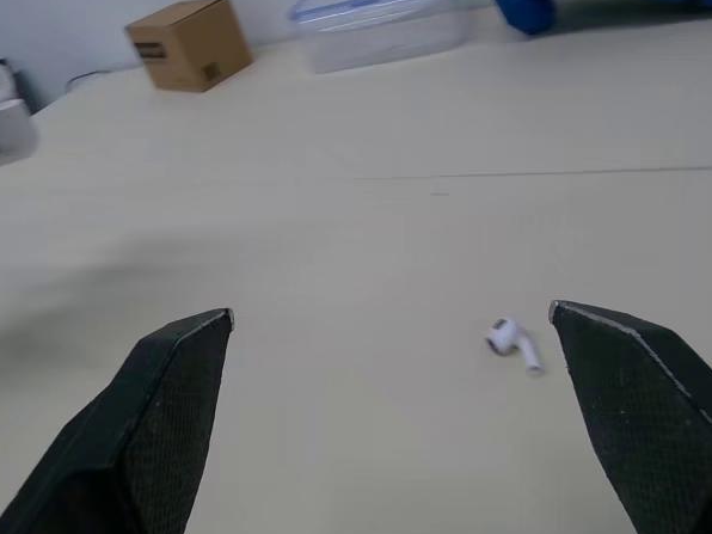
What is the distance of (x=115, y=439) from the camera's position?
0.190ft

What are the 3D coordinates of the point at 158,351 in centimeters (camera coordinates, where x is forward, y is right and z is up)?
(7.3, -3.1, -1.3)

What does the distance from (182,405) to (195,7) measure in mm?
710

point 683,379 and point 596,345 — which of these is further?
point 596,345

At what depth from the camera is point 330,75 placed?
545mm

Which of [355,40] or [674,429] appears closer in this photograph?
[674,429]

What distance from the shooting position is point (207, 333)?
8.7 centimetres

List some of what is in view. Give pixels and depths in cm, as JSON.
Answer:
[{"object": "earbud", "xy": [511, 341], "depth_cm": 20.6}]

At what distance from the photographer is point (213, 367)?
0.293 ft

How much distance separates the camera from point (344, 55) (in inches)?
22.16

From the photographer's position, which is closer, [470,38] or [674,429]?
[674,429]

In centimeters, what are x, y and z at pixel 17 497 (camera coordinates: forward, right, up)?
(5.5, -4.1, -2.8)

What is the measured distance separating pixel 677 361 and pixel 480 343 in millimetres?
152

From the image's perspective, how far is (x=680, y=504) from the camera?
0.206 feet

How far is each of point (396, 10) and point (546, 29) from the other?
0.159 m

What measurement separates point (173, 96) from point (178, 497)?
2.210ft

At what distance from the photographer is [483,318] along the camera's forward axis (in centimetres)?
23.0

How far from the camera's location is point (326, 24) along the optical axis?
0.538 metres
